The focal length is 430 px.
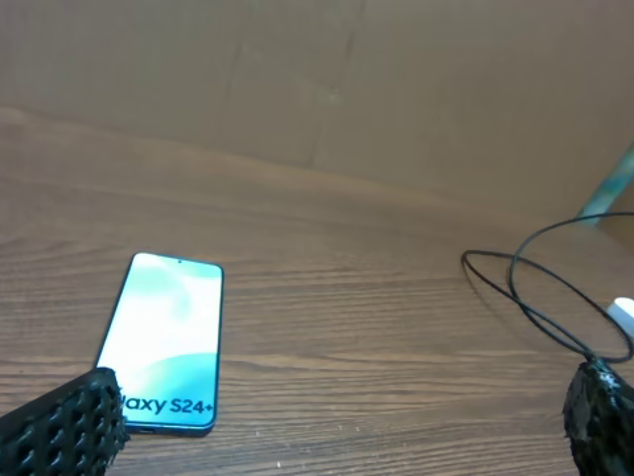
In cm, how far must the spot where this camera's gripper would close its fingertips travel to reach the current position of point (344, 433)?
21.7

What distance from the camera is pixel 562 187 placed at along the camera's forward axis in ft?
2.876

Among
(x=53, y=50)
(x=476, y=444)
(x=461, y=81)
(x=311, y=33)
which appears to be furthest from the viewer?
(x=461, y=81)

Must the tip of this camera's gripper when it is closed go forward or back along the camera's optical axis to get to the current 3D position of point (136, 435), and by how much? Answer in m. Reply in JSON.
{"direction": "forward", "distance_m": 0.147}

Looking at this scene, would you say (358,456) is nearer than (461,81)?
Yes

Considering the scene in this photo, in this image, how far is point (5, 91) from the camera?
495 millimetres

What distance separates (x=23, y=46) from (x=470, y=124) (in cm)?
63.4

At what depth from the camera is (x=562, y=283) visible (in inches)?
24.55

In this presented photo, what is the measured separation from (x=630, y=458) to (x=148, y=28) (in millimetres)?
574

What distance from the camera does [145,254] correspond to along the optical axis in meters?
0.354

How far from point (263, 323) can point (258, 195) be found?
0.722 ft

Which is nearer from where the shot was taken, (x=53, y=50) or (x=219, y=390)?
(x=219, y=390)

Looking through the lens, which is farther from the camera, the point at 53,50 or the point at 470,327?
the point at 53,50

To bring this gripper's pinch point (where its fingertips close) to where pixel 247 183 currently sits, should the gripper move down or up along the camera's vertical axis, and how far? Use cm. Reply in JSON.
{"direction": "up", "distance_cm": 10.3}

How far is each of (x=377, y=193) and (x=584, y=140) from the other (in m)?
0.478

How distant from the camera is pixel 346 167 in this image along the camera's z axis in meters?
0.691

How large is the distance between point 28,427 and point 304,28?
1.895 ft

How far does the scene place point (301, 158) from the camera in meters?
0.657

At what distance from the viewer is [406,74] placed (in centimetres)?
63.6

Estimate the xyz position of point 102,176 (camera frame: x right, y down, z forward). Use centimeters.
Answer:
(-22.1, -6.3, 44.9)

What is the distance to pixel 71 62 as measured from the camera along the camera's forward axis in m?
0.500

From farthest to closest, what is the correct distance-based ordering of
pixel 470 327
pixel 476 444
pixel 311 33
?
pixel 311 33 → pixel 470 327 → pixel 476 444

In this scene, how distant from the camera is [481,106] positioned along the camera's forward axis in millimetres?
708

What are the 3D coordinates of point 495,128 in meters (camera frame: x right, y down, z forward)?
(0.315, -0.191, 0.742)

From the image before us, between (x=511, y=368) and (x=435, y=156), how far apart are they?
16.54 inches

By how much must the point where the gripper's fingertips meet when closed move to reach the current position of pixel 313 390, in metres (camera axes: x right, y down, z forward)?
(-0.004, 0.076, 0.215)

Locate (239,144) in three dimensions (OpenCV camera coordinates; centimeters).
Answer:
(-10.9, -13.3, 61.6)
